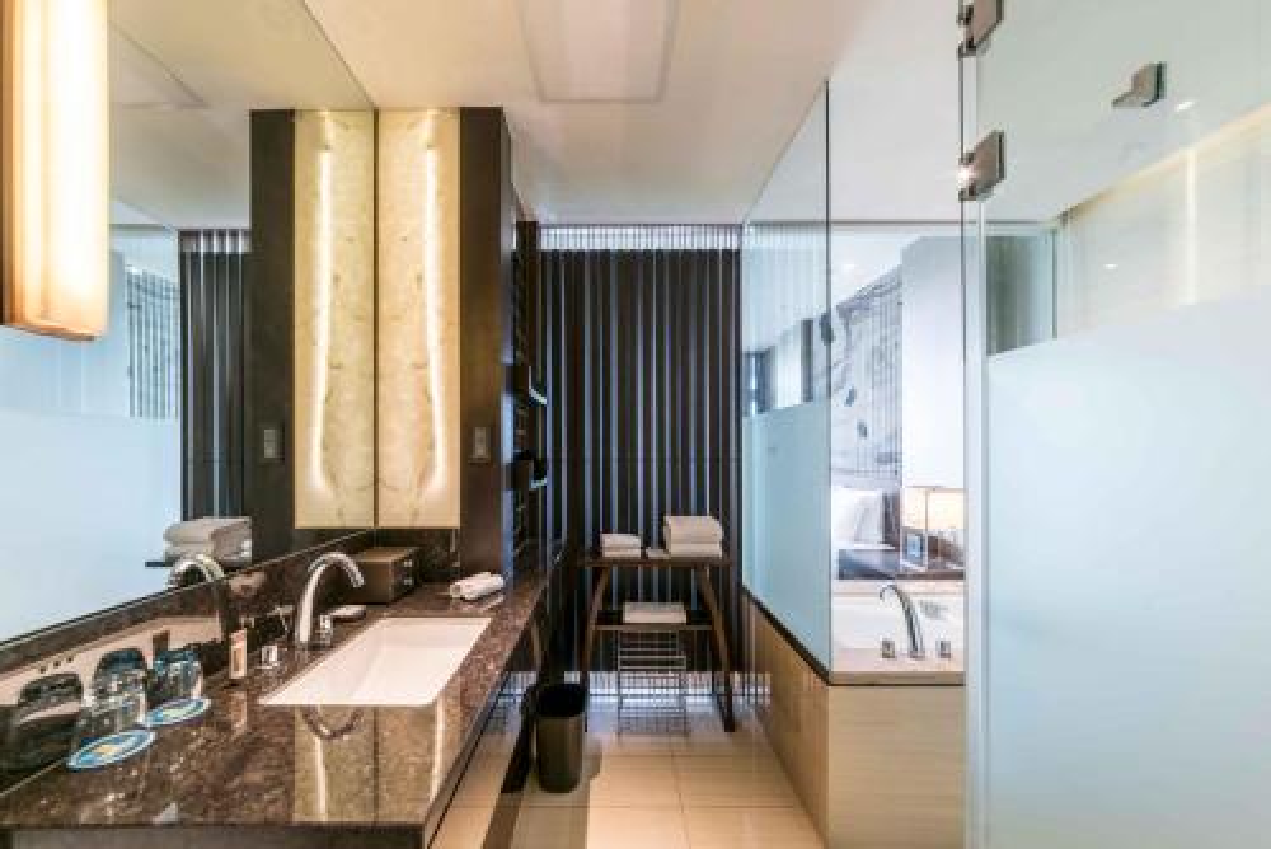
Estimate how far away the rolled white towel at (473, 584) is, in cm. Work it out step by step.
Endpoints: (449, 595), (498, 578)
True size ≈ 17.7 cm
Size in the image = sqrt((498 - 449)^2 + (595 - 578)^2) = 52 px
Focal length ≈ 540 px
Distance = focal length * true size / size in the image = 540 * 17.7 / 52 = 183.8 cm
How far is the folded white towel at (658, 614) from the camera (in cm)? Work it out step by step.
Endpoints: (621, 613), (687, 614)
True size ≈ 34.0 cm
Size in the image = sqrt((687 - 621)^2 + (614 - 613)^2) = 66 px
Distance = focal length * true size / size in the image = 540 * 34.0 / 66 = 278.2 cm
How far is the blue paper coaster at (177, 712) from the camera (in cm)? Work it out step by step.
Endpoints: (145, 718), (211, 705)
True size ≈ 13.4 cm
Size in the image = sqrt((211 - 145)^2 + (718 - 705)^2) = 67 px
Distance = focal length * true size / size in the image = 540 * 13.4 / 67 = 108.0 cm
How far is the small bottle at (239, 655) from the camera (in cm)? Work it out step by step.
Endpoints: (238, 629), (237, 681)
True size ≈ 12.2 cm
Size in the image = sqrt((238 - 237)^2 + (681 - 629)^2) = 52 px
Distance = focal length * true size / size in the image = 540 * 12.2 / 52 = 126.7 cm
